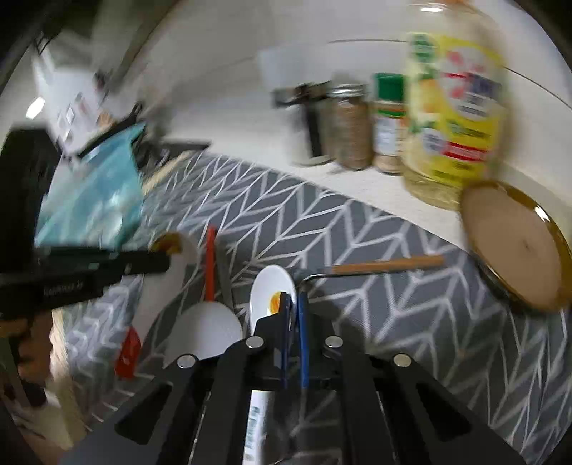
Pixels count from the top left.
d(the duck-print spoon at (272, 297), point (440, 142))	17.6 centimetres
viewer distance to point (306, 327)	8.7 centimetres
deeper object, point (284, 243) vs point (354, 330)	Point (284, 243)
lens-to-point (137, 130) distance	22.7 centimetres
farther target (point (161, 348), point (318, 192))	Point (318, 192)
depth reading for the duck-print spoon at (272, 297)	13.1 centimetres
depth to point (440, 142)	13.5 centimetres
